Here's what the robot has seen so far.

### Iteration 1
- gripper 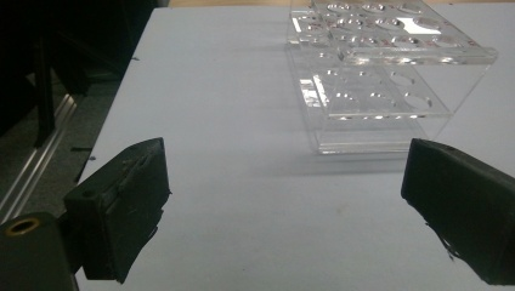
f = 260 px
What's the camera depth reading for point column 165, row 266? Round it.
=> 13 centimetres.

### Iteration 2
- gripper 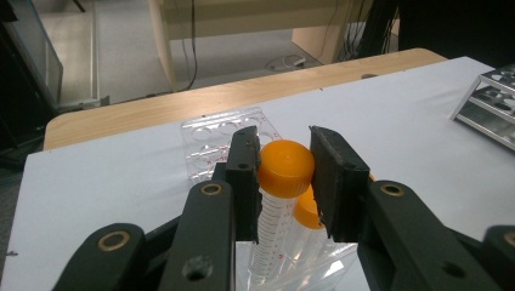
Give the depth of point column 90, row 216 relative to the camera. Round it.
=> 24 centimetres.
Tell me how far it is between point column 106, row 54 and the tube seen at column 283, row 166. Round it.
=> 234 centimetres.
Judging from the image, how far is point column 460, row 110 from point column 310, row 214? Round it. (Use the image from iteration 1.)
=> 17 centimetres.
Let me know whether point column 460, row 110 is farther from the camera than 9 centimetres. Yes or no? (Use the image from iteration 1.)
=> Yes.
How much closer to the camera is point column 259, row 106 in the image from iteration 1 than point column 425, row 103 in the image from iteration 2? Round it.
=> 21 centimetres.
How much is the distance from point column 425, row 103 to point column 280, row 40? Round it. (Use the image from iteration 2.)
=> 214 centimetres.
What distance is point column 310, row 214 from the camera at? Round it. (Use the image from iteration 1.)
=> 15 centimetres.
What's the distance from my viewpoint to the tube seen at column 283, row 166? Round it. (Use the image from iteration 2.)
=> 10 centimetres.
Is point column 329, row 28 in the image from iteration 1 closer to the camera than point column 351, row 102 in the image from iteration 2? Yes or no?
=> Yes.
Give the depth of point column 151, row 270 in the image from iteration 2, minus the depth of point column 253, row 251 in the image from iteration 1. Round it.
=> -7 centimetres.
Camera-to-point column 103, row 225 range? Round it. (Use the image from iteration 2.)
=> 24 centimetres.
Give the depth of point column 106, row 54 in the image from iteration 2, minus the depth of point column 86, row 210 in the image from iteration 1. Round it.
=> 194 centimetres.
